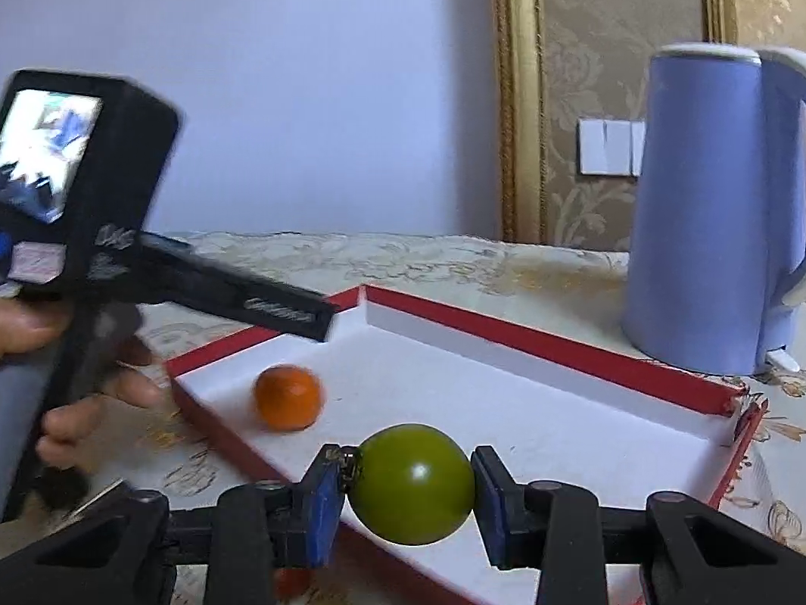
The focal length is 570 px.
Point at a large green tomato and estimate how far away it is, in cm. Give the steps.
Pixel: (411, 493)
Opposite edges: (400, 544), (427, 426)
Apparent size = √((427 - 400)² + (544 - 426)²) = 121 px
Physical size ≈ 2.8 cm
Distance = focal length × physical size / apparent size = 570 × 2.8 / 121 = 13.2 cm
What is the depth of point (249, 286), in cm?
23.5
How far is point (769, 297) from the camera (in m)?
0.34
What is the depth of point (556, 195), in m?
0.90
